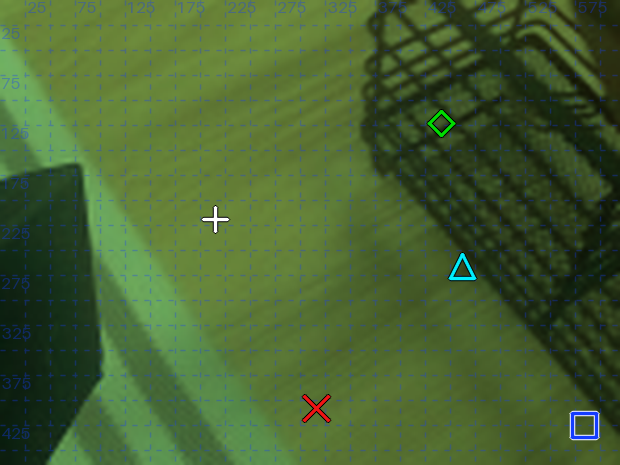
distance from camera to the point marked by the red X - 29.1 cm
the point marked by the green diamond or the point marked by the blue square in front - the point marked by the blue square
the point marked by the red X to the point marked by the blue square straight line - 8.5 cm
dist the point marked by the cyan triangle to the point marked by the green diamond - 6.3 cm
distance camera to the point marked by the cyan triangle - 31.6 cm
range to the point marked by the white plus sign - 32.7 cm
